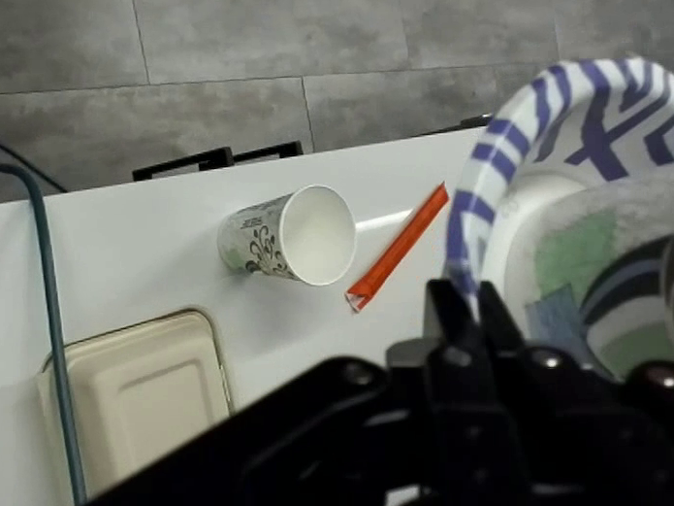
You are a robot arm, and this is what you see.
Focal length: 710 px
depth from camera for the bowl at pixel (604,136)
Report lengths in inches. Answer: Approx. 7.9 inches.
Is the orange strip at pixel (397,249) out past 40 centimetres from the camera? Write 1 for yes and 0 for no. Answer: 1
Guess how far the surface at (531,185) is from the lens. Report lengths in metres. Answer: Approx. 0.207 metres.
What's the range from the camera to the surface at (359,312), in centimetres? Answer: Approx. 80.1 centimetres.
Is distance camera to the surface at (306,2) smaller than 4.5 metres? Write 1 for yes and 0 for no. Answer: 1
